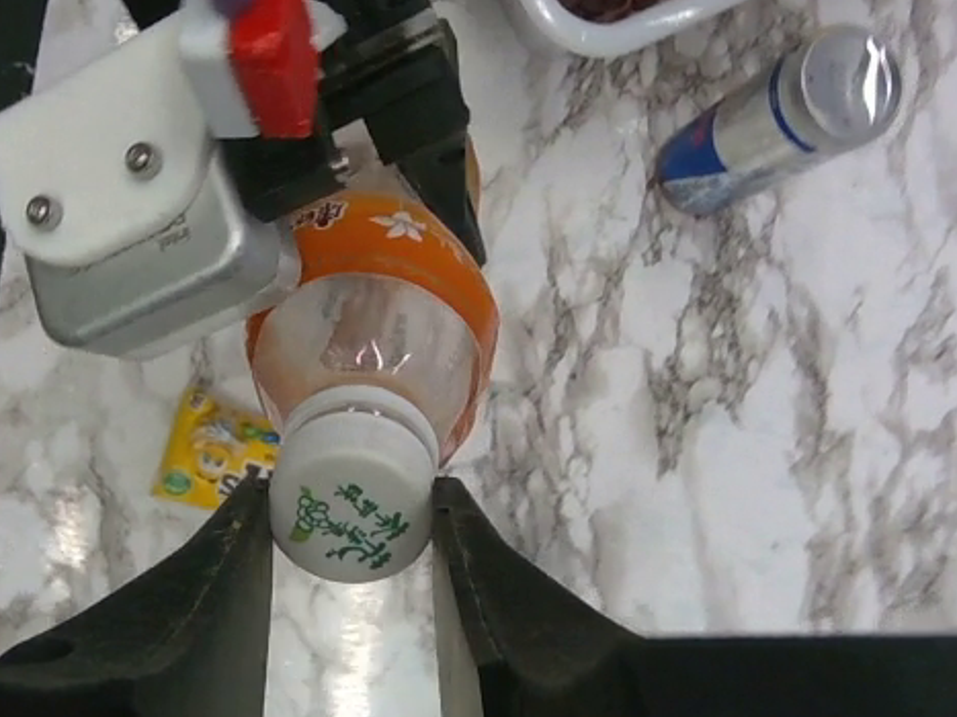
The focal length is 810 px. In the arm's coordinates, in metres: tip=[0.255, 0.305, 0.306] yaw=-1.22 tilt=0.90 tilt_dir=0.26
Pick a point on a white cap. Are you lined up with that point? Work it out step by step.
White cap: pixel (357, 457)
Spot straight below the gripper: (355, 497)
Error right in the image: about -0.001 m
Error up in the image: about 0.008 m
Image right, in the arm's axes = (cos(yaw), sin(yaw)) = (cos(-1.22), sin(-1.22)) = (0.344, -0.939)
Image up, in the arm's axes = (-sin(yaw), cos(yaw)) = (0.939, 0.344)
Move = error right * image right + error up * image up = -0.001 * (0.344, -0.939) + 0.008 * (0.939, 0.344) = (0.007, 0.004) m
New position = tip + move = (0.255, 0.305) + (0.007, 0.004) = (0.262, 0.309) m
Distance to move = sqrt(0.007^2 + 0.004^2) = 0.008 m
Lined up (within 0.02 m)? 0.008 < 0.02, so yes
